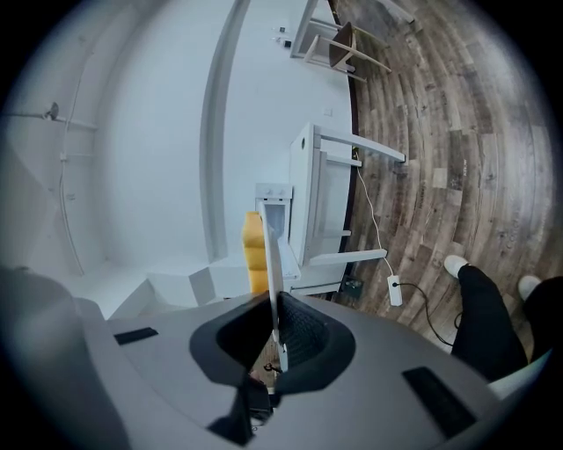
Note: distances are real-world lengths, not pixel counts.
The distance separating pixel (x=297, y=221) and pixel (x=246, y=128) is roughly 94.7cm.
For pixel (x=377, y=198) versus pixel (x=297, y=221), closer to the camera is pixel (x=297, y=221).
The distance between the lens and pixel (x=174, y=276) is 93.8cm.
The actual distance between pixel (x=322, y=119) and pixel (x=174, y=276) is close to 200.3cm.
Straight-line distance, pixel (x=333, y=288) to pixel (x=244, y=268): 102.1cm.
